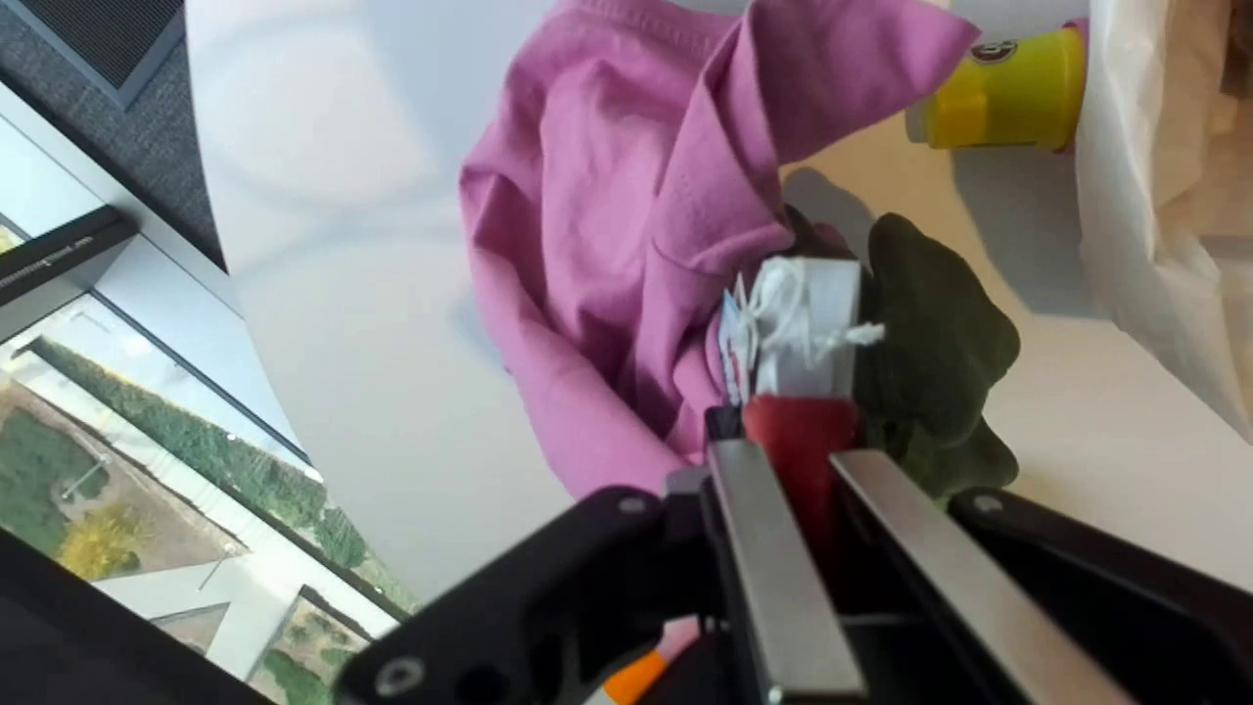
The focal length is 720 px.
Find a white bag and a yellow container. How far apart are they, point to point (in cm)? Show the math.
White bag: at (1156, 197), depth ≈ 21.1 cm
Yellow container: at (1019, 94), depth ≈ 27.0 cm
Gap in the image plane ≈ 5.2 cm
Depth gap = 27.0 − 21.1 = 5.9 cm
Straight-line distance = √(gap in the image plane² + depth gap²) = √(5.2² + 5.9²) = 7.9 cm
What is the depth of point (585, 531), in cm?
10.9
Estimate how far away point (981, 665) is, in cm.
8.1
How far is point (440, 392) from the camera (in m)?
0.413
